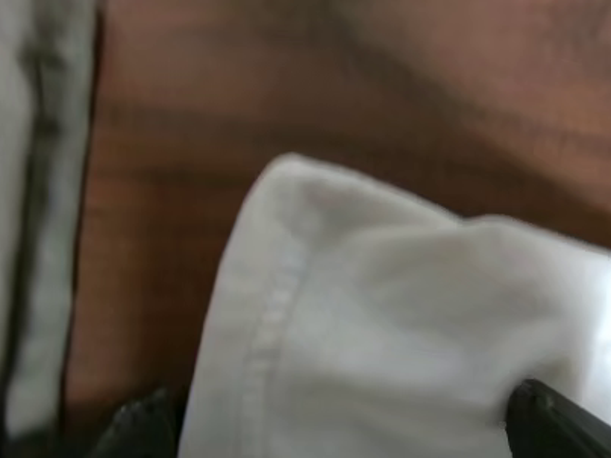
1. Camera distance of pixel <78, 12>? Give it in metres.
It's roughly 0.143 metres from the lens.
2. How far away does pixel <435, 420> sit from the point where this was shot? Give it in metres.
I'd say 0.120 metres.
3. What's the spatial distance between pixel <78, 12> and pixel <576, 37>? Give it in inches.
About 5.9 inches apart.
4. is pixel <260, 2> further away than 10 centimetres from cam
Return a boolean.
true
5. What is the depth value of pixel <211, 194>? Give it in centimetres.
About 14.5 centimetres from the camera.
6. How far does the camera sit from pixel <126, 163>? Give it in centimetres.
Roughly 14.7 centimetres from the viewpoint.
